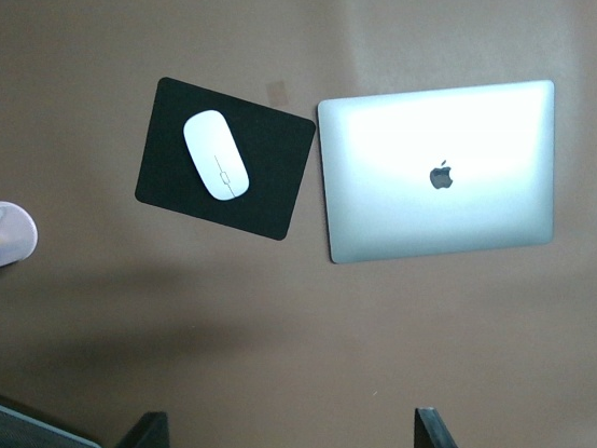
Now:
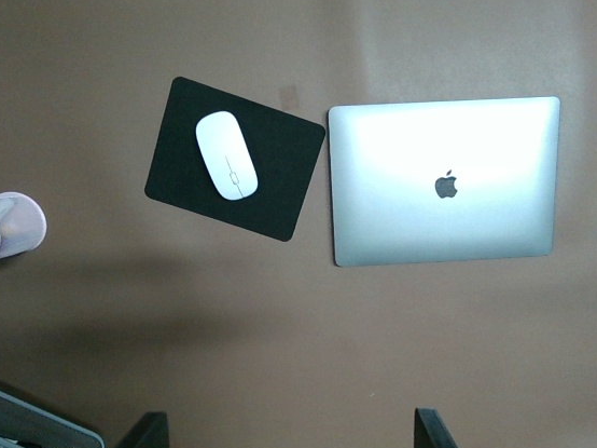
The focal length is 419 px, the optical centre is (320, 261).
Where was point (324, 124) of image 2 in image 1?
[314, 119]
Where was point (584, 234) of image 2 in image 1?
[585, 220]
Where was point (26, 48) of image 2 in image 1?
[8, 54]
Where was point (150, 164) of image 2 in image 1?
[139, 168]
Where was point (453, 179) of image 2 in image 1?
[448, 169]
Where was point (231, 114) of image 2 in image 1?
[218, 113]
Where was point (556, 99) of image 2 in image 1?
[550, 83]
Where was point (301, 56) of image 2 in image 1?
[287, 51]
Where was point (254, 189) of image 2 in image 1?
[246, 188]
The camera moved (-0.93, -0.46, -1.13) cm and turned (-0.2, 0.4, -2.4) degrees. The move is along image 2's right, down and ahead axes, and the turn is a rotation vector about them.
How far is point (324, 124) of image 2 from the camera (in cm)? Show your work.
In image 1: (314, 119)
Lens distortion: small
With the camera's turn undone = (314, 119) rotated by (0.2, -0.4, 2.4) degrees = (317, 117)
Parallax in x = 317 - 324 = -7 px, too small to triangulate
Depth by eye ≈ 54.4 cm
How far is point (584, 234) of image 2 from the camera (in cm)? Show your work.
In image 1: (585, 220)
Lens distortion: small
With the camera's turn undone = (585, 220) rotated by (0.2, -0.4, 2.4) degrees = (583, 230)
Parallax in y = 230 - 234 = -4 px, too small to triangulate
Depth by eye ≈ 57.9 cm
